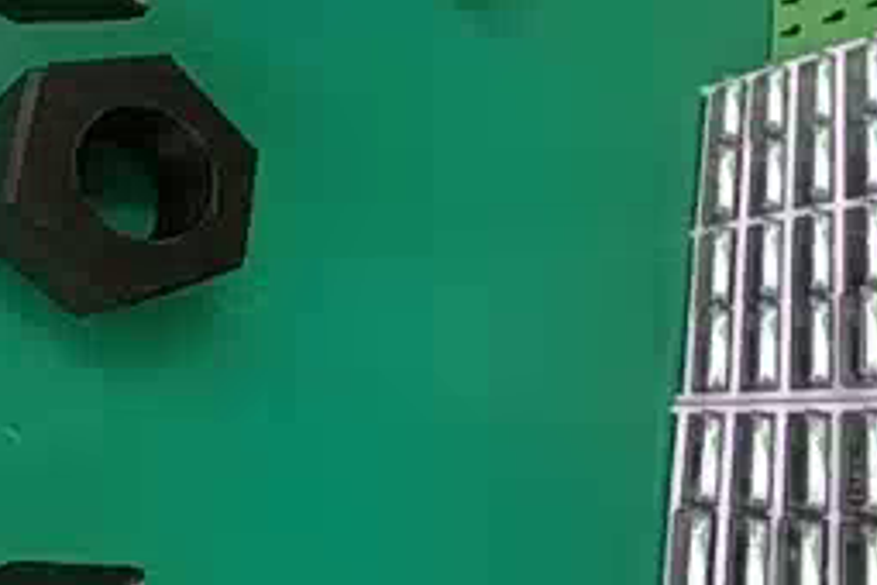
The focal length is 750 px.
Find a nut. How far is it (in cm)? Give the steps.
Pixel: (32, 218)
Opposite edges: (100, 59), (121, 306)
Apparent size = sqrt((121 - 100)**2 + (306 - 59)**2) = 248 px
Real size ~ 8.6 cm
Distance = focal length * real size / apparent size = 750 * 8.6 / 248 = 26.0 cm
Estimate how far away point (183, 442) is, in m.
0.317
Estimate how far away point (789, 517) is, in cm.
53.9
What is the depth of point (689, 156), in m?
0.716
